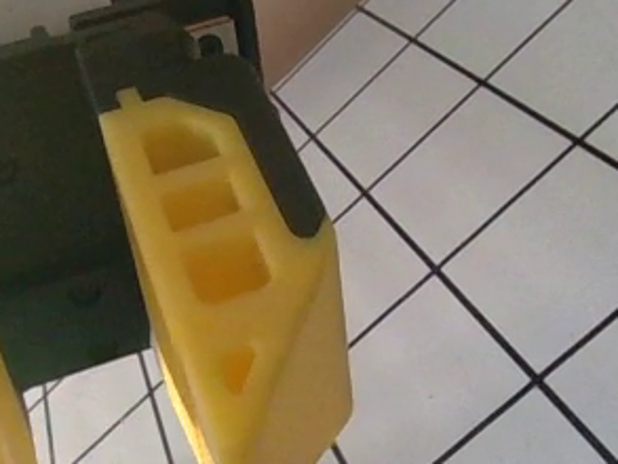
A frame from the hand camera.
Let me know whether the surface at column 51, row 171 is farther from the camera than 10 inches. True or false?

False.

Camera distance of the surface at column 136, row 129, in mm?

I'd estimate 123 millimeters.

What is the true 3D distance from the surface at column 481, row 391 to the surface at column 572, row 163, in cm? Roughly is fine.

I get 13 centimeters.

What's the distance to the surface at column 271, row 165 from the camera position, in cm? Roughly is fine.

The depth is 12 centimeters.

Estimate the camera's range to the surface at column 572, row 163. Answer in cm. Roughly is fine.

About 46 centimeters from the camera.

